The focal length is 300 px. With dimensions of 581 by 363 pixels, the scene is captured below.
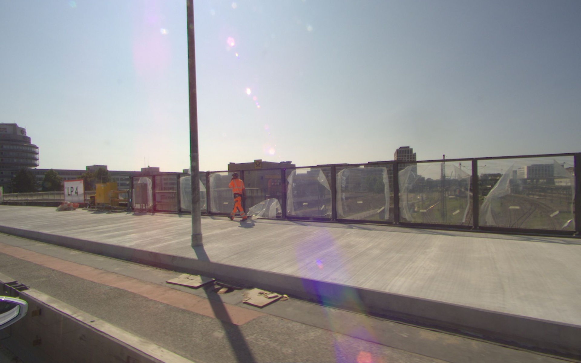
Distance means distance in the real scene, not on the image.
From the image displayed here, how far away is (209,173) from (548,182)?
11.4 meters

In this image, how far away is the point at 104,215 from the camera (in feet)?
45.6

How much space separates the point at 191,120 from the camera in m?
6.73

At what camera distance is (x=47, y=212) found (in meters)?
16.2

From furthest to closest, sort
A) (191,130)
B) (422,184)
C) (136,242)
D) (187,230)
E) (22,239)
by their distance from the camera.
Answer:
(22,239)
(187,230)
(422,184)
(136,242)
(191,130)

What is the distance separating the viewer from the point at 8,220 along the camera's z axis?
12.9m

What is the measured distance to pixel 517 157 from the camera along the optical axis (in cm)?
727

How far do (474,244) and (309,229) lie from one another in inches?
158

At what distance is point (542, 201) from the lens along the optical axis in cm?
702

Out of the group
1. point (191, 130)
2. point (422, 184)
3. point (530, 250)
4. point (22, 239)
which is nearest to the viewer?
point (530, 250)

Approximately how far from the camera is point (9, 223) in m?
12.2

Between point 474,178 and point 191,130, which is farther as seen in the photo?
point 474,178

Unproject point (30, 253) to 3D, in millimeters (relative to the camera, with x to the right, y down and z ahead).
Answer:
(-6606, 1623, 7530)

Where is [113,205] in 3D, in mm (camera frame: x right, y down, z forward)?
(-10234, 1032, 17114)

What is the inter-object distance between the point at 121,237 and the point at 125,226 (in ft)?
7.54

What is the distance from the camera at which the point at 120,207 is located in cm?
1699

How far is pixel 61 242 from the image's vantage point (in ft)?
28.9

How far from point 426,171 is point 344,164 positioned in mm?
2461

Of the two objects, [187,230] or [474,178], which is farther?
[187,230]

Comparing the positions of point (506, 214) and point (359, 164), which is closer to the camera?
point (506, 214)

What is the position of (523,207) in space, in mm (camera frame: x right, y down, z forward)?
(5645, 490, 7206)

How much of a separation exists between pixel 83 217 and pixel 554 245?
52.3 feet

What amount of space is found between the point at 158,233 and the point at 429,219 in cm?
777
